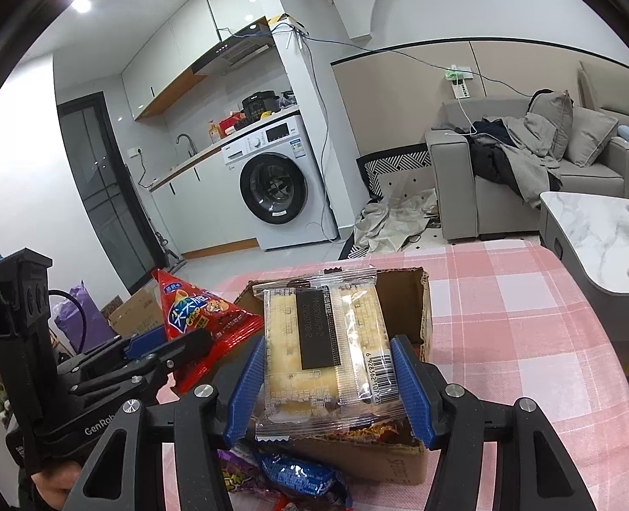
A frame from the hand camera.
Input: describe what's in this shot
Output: Black grippers with blue pads are handling snack packs over a cardboard box on a pink checked tablecloth, with a kitchenette, washing machine and grey sofa behind.
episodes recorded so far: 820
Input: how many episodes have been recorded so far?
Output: 820 episodes
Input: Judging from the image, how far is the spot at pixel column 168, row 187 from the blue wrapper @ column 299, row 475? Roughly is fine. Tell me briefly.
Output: roughly 2.8 metres
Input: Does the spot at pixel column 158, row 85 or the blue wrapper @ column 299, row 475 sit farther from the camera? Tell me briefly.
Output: The spot at pixel column 158, row 85, I'd say.
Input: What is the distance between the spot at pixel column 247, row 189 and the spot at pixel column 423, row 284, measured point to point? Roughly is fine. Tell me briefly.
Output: roughly 1.8 metres
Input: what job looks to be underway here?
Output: Handling packaged snacks at a box
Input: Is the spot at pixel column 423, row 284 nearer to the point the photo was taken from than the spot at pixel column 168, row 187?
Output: Yes
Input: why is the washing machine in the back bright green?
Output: It isn't green, the washing machine is white with a dark round door.
